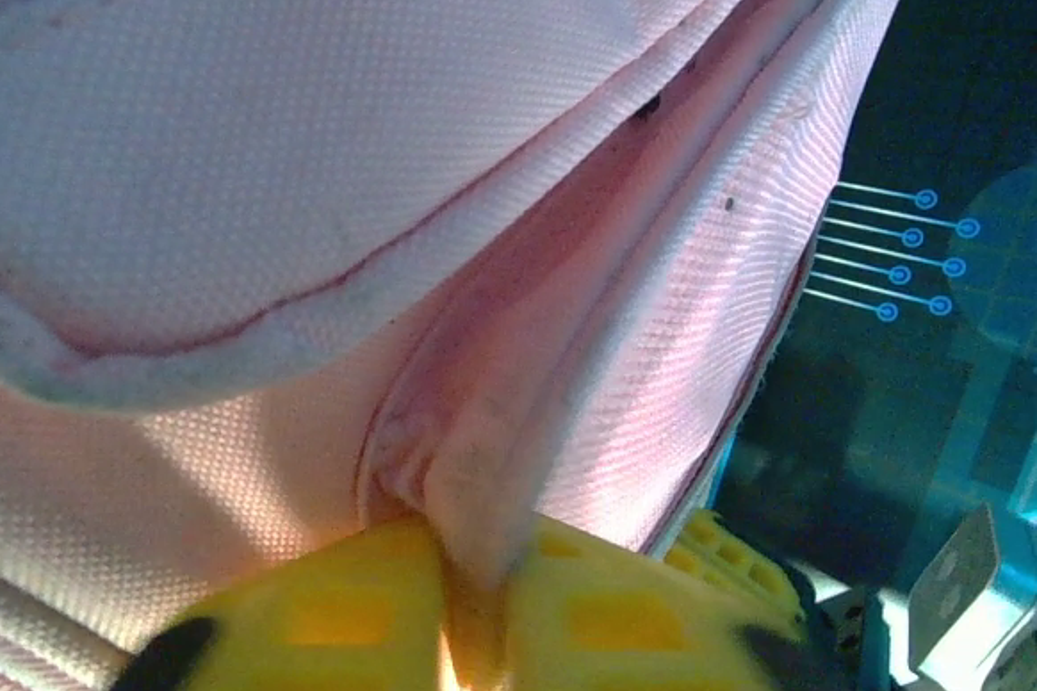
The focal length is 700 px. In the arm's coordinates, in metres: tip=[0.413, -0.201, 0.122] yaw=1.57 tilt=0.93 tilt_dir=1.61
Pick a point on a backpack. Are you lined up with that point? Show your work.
Backpack: at (433, 134)
Going straight down, the gripper lands at: (387, 498)
Offset right in the image ≈ 0.013 m
Offset up in the image ≈ 0.051 m
Image right, in the arm's axes = (cos(yaw), sin(yaw)) = (cos(1.57), sin(1.57)) = (0.001, 1.000)
Image up, in the arm's axes = (-sin(yaw), cos(yaw)) = (-1.000, 0.001)
Move = offset right × image right + offset up × image up = 0.013 × (0.001, 1.000) + 0.051 × (-1.000, 0.001) = (-0.051, 0.013) m
Target = tip + move = (0.413, -0.201) + (-0.051, 0.013) = (0.362, -0.188) m
Length of the move = √((-0.051)² + 0.013²) = 0.053 m
Lined up (within 0.02 m)? 0.053 ≥ 0.02, so no
